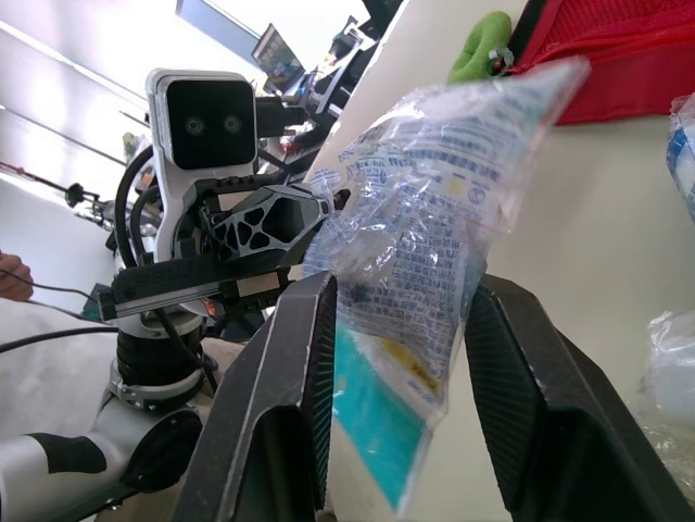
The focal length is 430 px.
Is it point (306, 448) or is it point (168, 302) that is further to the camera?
point (168, 302)

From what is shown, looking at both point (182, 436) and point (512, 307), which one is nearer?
point (512, 307)

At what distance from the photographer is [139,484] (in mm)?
314

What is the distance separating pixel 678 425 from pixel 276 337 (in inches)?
5.97

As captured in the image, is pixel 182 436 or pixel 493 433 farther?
pixel 182 436

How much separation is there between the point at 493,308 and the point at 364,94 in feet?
1.93

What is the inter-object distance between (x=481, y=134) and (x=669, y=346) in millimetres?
121

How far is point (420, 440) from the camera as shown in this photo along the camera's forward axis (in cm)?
10.2

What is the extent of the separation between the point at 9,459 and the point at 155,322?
0.400 feet

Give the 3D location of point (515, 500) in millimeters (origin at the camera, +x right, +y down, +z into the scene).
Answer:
(27, 38, 67)

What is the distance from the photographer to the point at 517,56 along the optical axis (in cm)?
32.5

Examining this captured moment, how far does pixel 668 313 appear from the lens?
162mm

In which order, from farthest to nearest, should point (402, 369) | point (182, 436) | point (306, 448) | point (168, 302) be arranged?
point (182, 436)
point (168, 302)
point (402, 369)
point (306, 448)

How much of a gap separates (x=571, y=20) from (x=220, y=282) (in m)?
0.29

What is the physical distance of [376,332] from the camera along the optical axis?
0.349 ft

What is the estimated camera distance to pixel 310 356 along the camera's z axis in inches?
2.52

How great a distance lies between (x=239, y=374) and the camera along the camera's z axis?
63mm

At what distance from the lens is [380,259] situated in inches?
3.78

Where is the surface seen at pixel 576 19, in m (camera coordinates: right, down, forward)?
(0.151, -0.162, 0.279)

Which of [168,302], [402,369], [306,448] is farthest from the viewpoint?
[168,302]

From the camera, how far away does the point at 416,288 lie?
0.09 m

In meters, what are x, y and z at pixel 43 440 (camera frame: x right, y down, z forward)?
(-0.214, 0.126, 0.293)

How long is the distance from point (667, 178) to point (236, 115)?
0.652 feet
